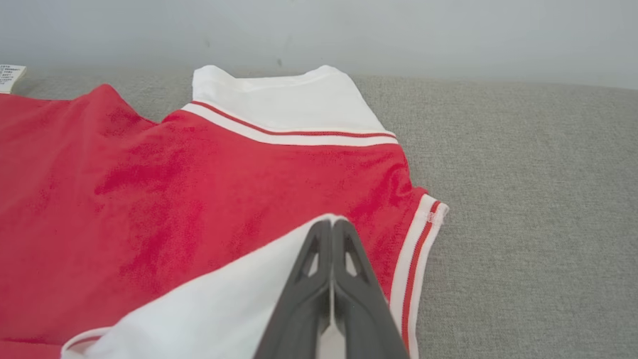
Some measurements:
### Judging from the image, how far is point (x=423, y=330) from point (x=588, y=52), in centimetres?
41.6 cm

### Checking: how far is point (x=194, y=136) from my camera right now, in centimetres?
The depth is 24.2 cm.

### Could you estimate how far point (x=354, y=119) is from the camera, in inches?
Maybe 10.3 in.

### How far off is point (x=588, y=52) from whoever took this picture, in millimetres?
The depth is 394 mm.

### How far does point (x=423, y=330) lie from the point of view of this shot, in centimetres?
Depth: 17.2 cm.

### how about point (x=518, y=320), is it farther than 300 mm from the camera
Nope

